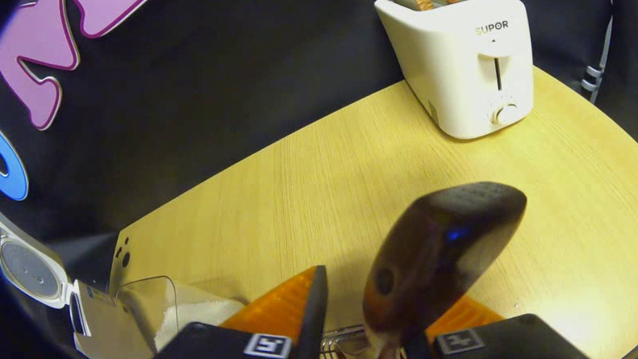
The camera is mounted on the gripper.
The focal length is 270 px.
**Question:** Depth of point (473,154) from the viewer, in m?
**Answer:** 0.249 m

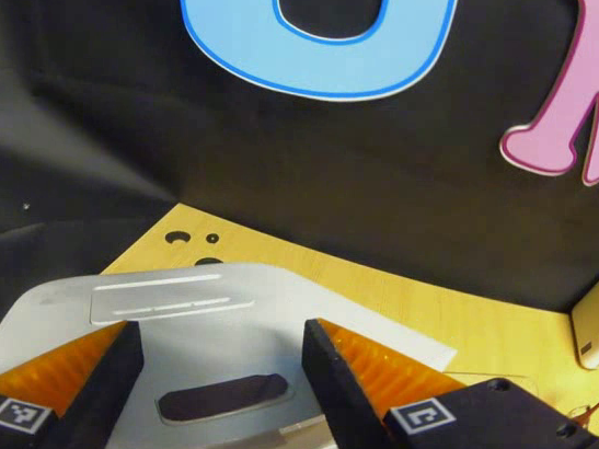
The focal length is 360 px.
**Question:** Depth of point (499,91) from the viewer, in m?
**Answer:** 0.315 m

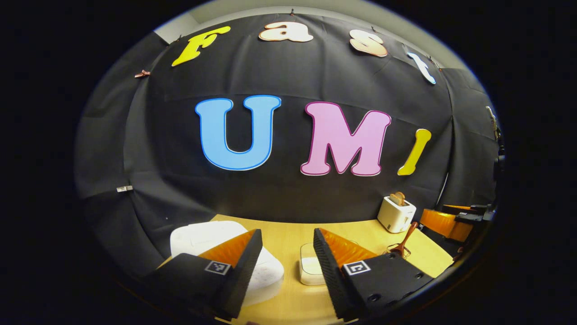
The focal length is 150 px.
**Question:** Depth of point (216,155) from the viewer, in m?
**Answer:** 0.513 m

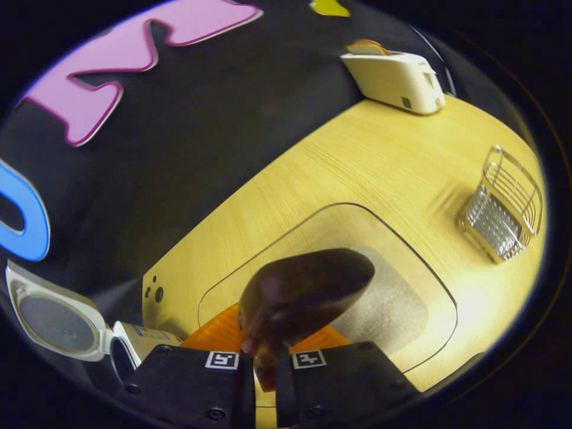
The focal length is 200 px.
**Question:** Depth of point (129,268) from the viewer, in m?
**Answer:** 0.401 m

